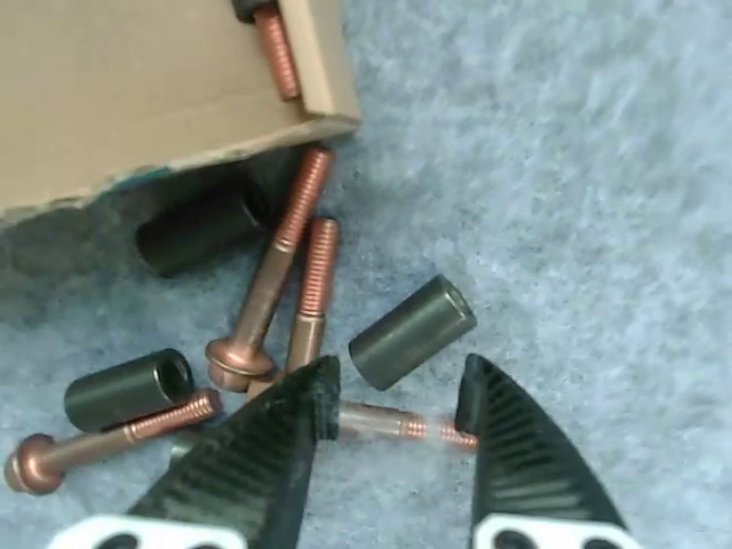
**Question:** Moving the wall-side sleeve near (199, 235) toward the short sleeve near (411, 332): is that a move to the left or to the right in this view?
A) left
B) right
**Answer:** B) right

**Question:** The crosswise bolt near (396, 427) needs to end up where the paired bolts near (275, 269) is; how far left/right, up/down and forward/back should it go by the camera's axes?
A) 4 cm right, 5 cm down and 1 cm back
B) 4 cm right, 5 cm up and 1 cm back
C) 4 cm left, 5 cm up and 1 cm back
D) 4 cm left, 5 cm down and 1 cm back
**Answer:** C) 4 cm left, 5 cm up and 1 cm back

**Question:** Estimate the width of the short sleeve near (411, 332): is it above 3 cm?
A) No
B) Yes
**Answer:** A) No

